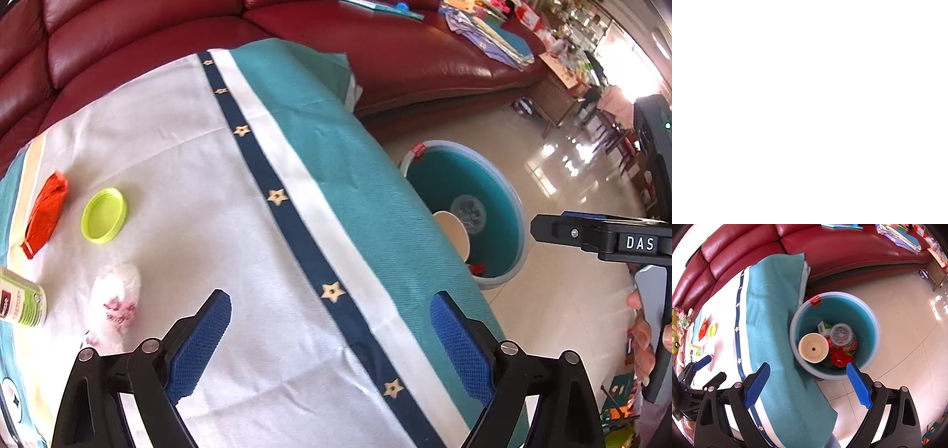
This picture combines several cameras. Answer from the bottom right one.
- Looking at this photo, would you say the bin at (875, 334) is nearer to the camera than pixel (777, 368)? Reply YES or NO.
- NO.
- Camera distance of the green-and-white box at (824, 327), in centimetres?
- 37.3 centimetres.
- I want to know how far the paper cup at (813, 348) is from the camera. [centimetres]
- 26.3 centimetres.
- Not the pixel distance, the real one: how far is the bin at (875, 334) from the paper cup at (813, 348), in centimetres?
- 16.2 centimetres.
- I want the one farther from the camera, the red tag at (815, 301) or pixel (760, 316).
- The red tag at (815, 301).
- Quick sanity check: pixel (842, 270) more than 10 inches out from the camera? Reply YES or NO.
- YES.
